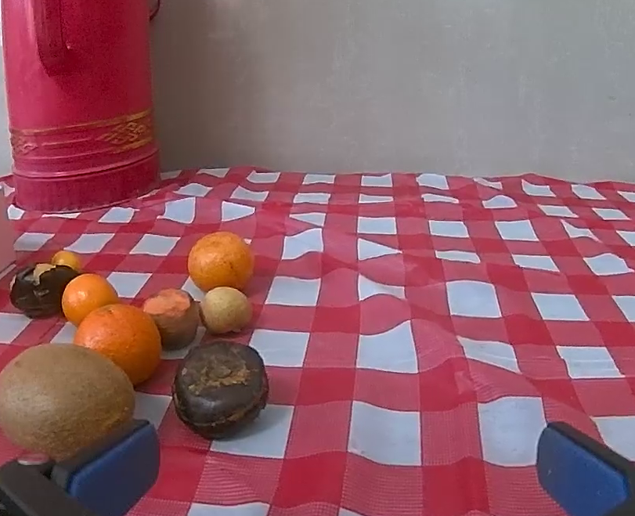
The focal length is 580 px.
The distance between the camera and the point at (x=28, y=394) comes out to 19.9cm.
The point at (x=263, y=18) lies at a distance from the point at (x=28, y=394) of about 47.5cm.
With the point at (x=526, y=412) set to zero depth, the point at (x=263, y=18) sits at 33.5cm.
As far as I can tell, the point at (x=564, y=450) is 11.1cm from the camera.
The camera is separated from the point at (x=203, y=463) by 21.7cm.
